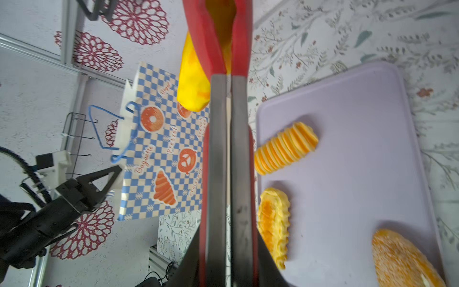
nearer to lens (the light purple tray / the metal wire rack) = light purple tray
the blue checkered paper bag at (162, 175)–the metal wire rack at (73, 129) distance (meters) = 0.592
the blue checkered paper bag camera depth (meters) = 0.321
